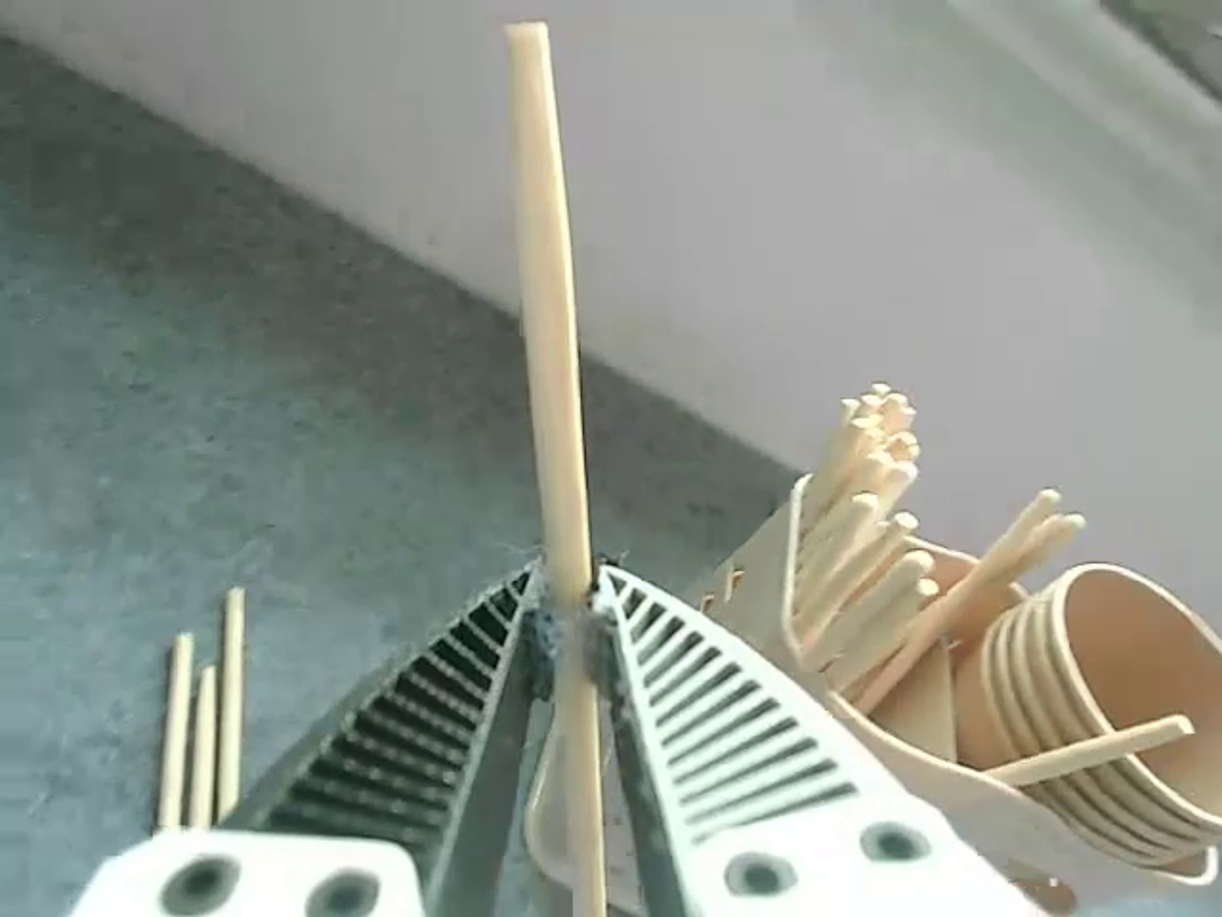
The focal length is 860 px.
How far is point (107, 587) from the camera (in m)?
0.292
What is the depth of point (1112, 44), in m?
0.328
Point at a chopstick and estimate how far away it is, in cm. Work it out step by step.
Position in the image: (1100, 749)
Opposite edges: (998, 781), (1190, 722)
Size in the image = sqrt((1190 - 998)^2 + (781 - 722)^2) = 201 px
Actual size ≈ 4.6 cm
Distance from the camera = focal length * actual size / size in the image = 860 * 4.6 / 201 = 19.7 cm
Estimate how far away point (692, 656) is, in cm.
10.5
